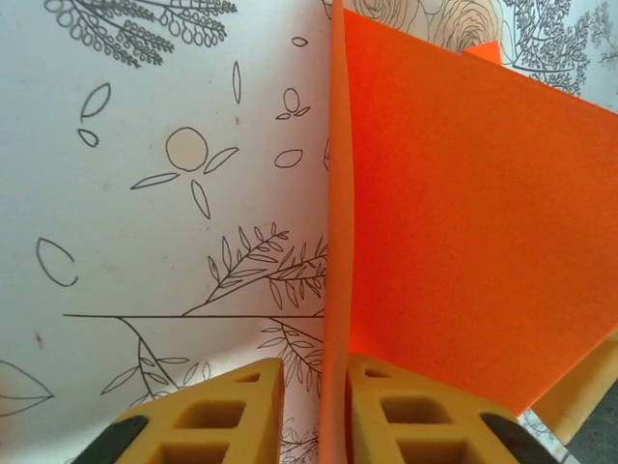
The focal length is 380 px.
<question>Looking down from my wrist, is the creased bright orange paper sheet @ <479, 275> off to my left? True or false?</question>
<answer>false</answer>
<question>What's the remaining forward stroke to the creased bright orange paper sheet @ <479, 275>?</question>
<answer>around 1.6 centimeters</answer>
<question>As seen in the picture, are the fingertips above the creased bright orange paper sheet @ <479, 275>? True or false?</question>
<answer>false</answer>
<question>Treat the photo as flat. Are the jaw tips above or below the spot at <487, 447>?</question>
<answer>above</answer>
